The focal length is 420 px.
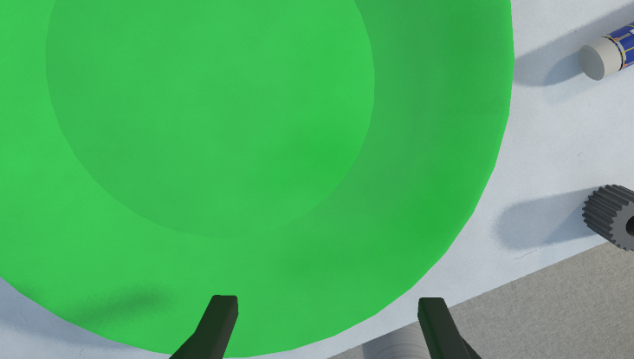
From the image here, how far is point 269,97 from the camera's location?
0.632 ft

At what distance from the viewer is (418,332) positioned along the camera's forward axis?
1.667ft

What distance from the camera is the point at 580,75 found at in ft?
0.62

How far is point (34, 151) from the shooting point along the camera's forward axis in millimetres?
199

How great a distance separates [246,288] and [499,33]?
0.532 feet

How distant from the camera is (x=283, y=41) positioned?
0.609ft

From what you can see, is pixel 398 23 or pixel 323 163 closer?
pixel 398 23

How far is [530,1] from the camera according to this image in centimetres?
18.1

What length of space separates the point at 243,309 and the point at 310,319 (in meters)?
0.03

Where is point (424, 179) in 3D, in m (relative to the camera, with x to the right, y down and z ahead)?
(0.049, 0.000, 0.189)

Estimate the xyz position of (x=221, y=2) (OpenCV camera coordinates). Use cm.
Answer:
(-4.1, -7.6, 18.2)

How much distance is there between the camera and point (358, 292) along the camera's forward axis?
0.658 feet

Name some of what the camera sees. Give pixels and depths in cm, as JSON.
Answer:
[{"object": "gear", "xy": [615, 214], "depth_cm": 18.5}, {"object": "plate", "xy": [229, 138], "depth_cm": 19.9}]

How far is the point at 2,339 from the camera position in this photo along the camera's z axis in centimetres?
23.8

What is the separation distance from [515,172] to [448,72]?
6.5 centimetres

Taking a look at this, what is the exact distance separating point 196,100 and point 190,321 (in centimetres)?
10.7
